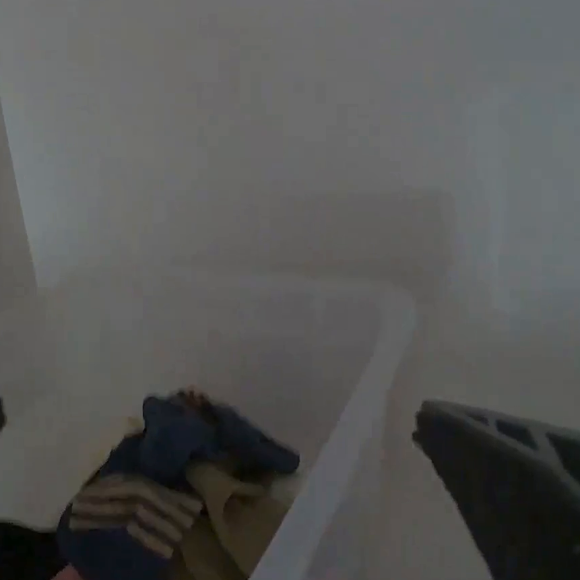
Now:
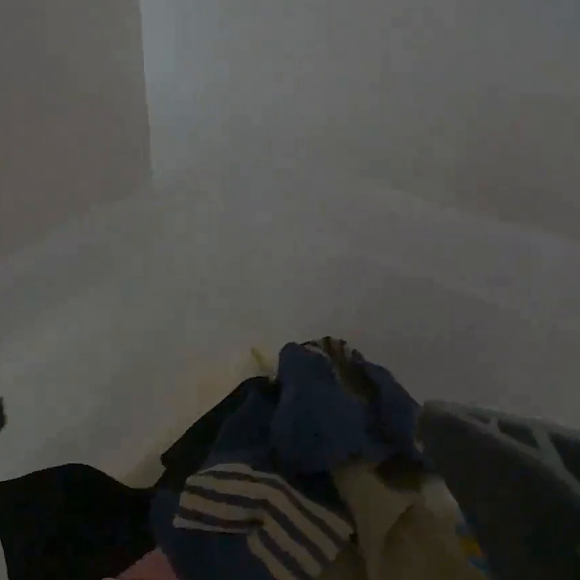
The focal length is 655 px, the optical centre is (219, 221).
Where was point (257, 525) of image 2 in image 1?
[132, 515]
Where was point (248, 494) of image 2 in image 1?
[123, 494]
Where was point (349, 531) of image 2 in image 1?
[199, 506]
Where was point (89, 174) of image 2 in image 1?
out of view
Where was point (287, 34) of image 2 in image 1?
[130, 180]
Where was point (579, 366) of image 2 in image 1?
[361, 370]
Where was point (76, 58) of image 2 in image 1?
out of view
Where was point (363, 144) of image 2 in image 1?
[201, 253]
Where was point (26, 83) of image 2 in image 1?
out of view
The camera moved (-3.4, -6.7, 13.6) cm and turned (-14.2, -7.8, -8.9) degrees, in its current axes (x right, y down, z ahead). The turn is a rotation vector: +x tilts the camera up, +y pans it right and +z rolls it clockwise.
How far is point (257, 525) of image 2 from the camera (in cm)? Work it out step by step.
Match in image 1: (132, 515)
Lens distortion: too large to triangulate
Depth by eye ≈ 29.4 cm
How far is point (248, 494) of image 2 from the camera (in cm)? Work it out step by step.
Match in image 1: (123, 494)
Lens distortion: too large to triangulate
Depth by eye ≈ 29.9 cm
